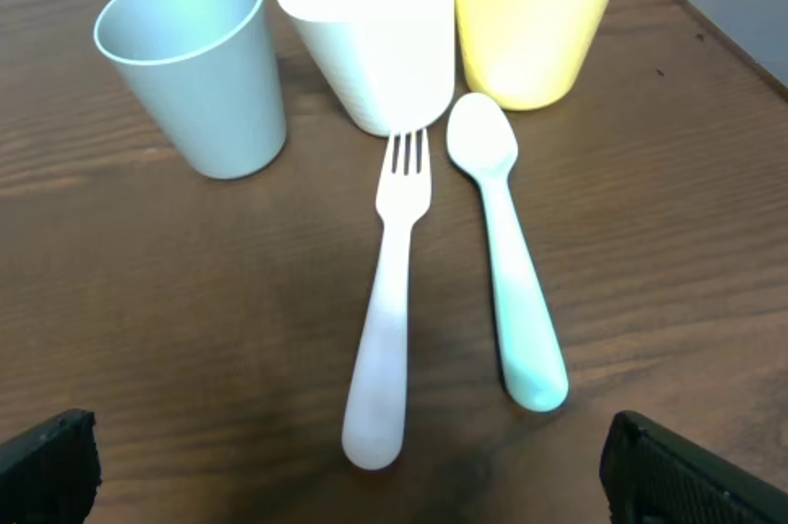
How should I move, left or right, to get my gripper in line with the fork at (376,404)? Right.
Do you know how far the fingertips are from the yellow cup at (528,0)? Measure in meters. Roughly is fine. About 0.20 m.
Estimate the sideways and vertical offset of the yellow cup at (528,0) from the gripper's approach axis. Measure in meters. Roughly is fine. Right: 0.08 m; up: 0.07 m.
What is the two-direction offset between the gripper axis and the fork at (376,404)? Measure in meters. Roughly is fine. Right: 0.01 m; down: 0.06 m.
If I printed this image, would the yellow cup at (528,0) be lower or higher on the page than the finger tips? Higher.
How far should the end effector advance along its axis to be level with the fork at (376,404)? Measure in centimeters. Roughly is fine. About 8 cm.
